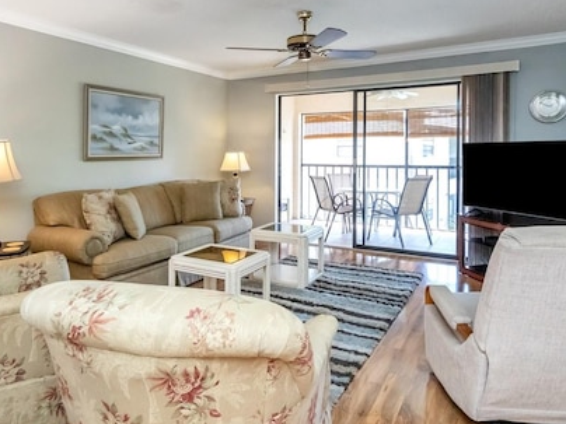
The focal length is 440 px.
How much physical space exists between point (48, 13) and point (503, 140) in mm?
4254

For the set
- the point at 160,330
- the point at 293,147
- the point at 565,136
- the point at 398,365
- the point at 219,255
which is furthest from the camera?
the point at 293,147

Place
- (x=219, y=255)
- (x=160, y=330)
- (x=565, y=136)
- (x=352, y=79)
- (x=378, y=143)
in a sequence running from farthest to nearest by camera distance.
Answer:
1. (x=378, y=143)
2. (x=352, y=79)
3. (x=565, y=136)
4. (x=219, y=255)
5. (x=160, y=330)

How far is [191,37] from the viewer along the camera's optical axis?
13.4ft

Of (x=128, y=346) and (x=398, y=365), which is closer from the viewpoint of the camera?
(x=128, y=346)

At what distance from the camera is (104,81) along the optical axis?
4244 millimetres

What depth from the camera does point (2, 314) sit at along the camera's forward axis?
1.77 meters

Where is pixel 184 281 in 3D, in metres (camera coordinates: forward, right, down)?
(3.85, -0.86, 0.60)

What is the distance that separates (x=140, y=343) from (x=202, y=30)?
138 inches

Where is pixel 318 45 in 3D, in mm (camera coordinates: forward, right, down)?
(3218, 263, -1241)

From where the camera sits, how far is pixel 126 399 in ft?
3.57

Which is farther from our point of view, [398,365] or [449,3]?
[449,3]

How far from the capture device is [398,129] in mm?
6154

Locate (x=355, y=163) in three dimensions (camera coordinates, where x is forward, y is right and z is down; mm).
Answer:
(5529, 902, -624)

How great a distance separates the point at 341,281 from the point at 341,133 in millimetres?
3614

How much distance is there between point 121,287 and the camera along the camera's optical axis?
1064 millimetres

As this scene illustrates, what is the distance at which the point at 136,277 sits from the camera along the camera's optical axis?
352 centimetres

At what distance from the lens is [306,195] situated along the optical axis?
7.66 meters

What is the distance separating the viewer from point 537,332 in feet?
5.68

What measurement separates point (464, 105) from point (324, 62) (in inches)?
66.4

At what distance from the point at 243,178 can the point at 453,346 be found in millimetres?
4474

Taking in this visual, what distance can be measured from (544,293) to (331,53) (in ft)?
7.78

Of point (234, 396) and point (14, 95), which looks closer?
point (234, 396)
